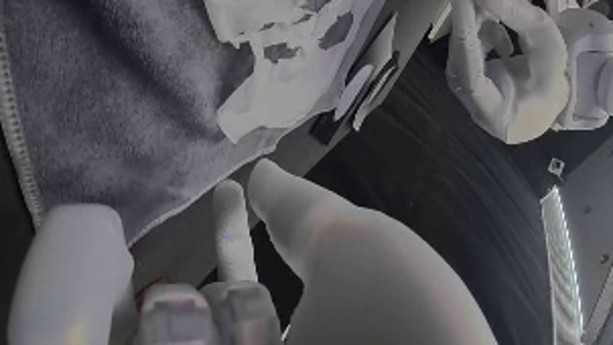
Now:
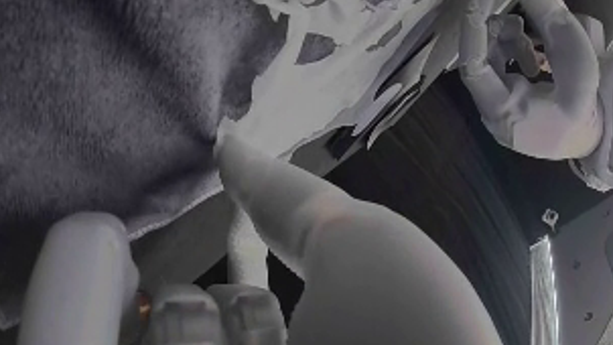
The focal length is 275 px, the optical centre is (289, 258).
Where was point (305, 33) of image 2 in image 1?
[263, 48]
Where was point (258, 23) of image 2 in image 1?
[226, 53]
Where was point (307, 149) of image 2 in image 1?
[291, 138]
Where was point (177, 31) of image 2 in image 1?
[176, 73]
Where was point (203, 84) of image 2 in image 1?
[196, 101]
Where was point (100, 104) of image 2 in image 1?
[134, 123]
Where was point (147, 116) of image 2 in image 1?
[162, 127]
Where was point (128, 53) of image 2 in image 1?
[149, 90]
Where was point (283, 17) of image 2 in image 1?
[243, 44]
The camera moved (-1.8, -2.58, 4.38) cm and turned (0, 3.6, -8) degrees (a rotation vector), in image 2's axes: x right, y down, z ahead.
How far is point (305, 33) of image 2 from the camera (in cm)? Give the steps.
Match in image 1: (263, 48)
Lens distortion: too large to triangulate
Depth ≈ 10.7 cm
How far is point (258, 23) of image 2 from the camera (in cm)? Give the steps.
Match in image 1: (226, 53)
Lens distortion: too large to triangulate
Depth ≈ 8.4 cm
